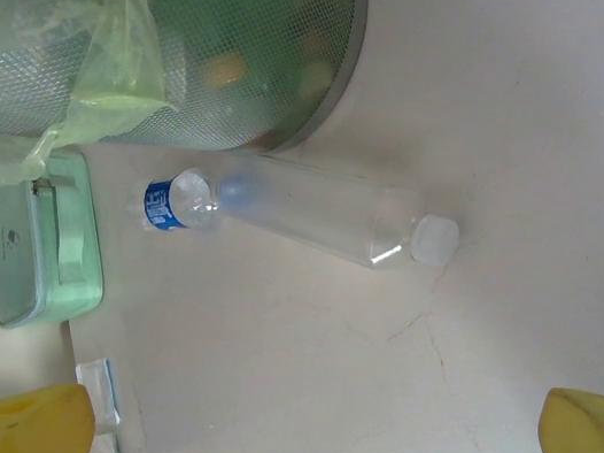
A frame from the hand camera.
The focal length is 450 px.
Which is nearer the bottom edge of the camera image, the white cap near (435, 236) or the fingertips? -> The fingertips are nearer the bottom of the camera image than the white cap near (435, 236).
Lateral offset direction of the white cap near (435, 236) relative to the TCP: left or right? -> Right!
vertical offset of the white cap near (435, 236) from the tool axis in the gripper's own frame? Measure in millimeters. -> The TCP, moving up or down in gripper coordinates to center on the white cap near (435, 236), needs to go 46 mm down.
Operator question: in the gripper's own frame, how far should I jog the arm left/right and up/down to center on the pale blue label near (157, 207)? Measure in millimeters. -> It's 158 mm left and 96 mm down in the gripper's frame.
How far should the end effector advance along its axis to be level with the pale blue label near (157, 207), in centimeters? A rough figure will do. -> 35 cm or so.
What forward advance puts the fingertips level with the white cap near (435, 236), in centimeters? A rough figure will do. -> It's 18 cm.
